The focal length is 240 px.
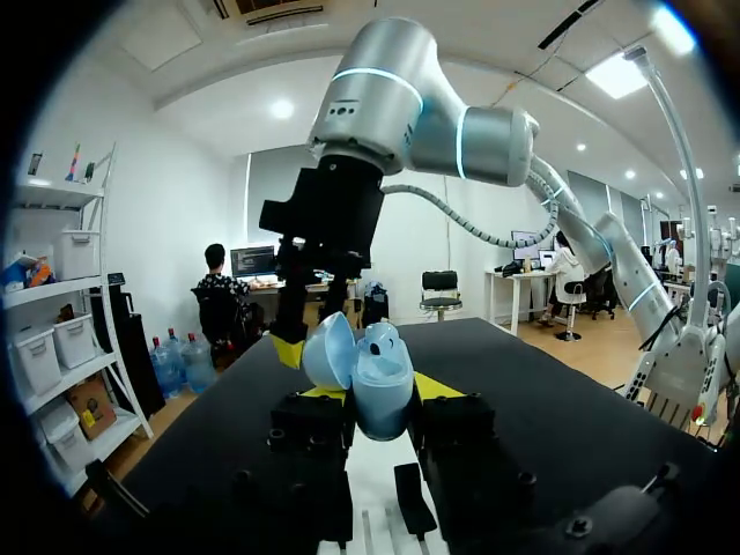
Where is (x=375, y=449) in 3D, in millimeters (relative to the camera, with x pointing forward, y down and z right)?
(223, 184, -7)

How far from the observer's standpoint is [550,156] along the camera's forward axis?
105.91 inches

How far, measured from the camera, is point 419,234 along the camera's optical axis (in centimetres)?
288.2

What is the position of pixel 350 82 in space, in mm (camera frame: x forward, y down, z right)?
(154, -169, -26)

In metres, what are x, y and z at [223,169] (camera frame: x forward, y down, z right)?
(2.466, -1.492, -2.084)

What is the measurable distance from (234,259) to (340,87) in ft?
9.475

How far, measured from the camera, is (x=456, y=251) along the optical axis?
2.918 meters

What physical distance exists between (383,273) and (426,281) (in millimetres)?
838

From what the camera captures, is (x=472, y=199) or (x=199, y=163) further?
(x=472, y=199)

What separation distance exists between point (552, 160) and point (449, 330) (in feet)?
12.817

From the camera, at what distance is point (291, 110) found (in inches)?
74.45

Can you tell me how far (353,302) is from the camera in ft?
5.004

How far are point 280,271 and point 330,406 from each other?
136 mm

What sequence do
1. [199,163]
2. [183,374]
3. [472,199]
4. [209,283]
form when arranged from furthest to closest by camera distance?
[472,199] → [199,163] → [209,283] → [183,374]

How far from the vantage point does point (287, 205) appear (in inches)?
7.65

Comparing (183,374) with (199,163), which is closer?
(183,374)

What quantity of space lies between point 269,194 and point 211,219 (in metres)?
0.821

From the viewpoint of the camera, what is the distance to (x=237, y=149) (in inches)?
95.51

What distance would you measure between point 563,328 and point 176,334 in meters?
4.231

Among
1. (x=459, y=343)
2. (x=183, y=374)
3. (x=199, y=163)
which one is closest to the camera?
(x=459, y=343)

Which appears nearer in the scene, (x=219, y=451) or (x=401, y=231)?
(x=219, y=451)

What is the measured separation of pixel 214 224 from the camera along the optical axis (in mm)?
2395

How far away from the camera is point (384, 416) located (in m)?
0.090
